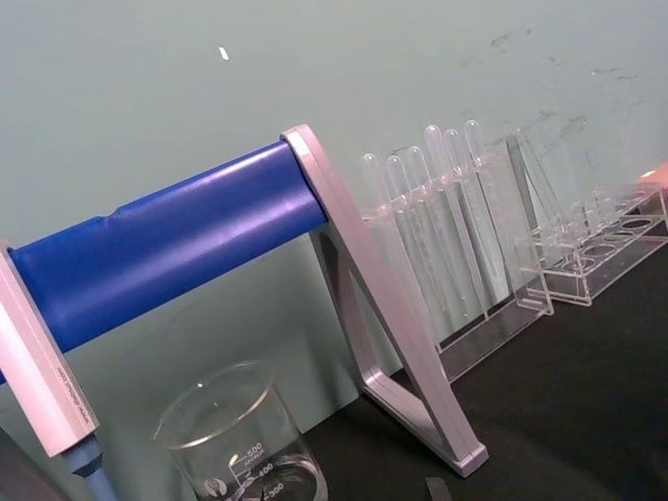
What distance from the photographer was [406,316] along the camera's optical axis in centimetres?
31.8

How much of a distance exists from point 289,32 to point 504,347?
39.7cm

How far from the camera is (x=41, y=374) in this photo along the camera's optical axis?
0.206 meters

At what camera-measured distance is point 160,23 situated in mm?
370

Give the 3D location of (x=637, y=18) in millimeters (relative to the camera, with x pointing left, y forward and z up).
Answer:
(-445, 603, 334)

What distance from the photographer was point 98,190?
1.195 feet

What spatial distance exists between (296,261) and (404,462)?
21.0 cm

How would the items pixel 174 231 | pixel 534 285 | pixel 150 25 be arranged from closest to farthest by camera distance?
1. pixel 174 231
2. pixel 150 25
3. pixel 534 285

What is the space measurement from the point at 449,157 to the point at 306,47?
20.4 cm

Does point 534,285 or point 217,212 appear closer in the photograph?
point 217,212

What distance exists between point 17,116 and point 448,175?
425mm

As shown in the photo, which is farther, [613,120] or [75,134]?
[613,120]

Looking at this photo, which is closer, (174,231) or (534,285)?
(174,231)

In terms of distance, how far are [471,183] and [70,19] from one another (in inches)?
17.20

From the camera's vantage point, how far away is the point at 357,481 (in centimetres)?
36.0

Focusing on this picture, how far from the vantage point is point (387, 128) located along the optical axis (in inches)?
18.47

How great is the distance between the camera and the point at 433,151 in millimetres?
481

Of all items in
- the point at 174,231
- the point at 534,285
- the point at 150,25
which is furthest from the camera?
the point at 534,285

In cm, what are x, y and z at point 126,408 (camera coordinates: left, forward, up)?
(19.4, 37.9, -15.3)

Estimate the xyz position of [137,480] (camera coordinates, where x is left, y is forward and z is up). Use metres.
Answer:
(0.188, 0.386, -0.224)

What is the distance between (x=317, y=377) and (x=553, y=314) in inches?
10.71

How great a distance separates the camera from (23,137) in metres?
0.339

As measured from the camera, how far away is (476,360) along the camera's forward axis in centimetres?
43.8
